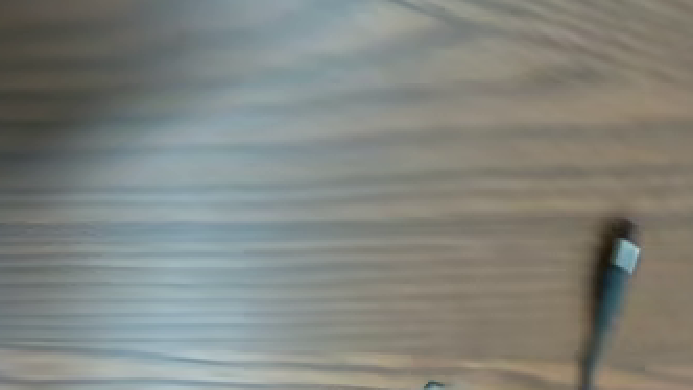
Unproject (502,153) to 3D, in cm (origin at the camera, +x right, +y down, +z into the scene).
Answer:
(4.9, -1.3, 21.2)

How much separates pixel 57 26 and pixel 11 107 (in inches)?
0.90

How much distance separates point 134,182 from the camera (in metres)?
0.182

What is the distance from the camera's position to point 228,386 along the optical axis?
230 millimetres

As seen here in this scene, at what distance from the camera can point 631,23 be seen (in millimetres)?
201

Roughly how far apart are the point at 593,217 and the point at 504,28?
87 mm

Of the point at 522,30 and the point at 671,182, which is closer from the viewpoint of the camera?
the point at 522,30

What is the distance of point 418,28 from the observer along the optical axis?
0.182 meters

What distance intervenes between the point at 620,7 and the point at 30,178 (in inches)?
6.70

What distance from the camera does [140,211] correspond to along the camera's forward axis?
0.187 meters

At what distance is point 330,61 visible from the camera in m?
0.180

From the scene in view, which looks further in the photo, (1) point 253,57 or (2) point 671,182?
(2) point 671,182

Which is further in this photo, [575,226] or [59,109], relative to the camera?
[575,226]

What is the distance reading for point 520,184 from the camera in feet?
0.724

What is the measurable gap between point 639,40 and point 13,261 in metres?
0.192

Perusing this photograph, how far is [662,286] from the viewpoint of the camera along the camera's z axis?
27.2 centimetres

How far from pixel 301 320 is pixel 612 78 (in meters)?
0.126

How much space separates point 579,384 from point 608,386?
0.059 ft

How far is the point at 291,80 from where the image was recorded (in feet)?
0.588

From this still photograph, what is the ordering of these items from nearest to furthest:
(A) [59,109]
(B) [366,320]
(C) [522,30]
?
1. (A) [59,109]
2. (C) [522,30]
3. (B) [366,320]

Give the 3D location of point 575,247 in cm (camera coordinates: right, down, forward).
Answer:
(8.4, 1.9, 24.4)

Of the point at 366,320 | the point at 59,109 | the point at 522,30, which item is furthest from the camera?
the point at 366,320

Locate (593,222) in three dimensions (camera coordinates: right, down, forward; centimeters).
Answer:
(8.9, 1.0, 24.0)
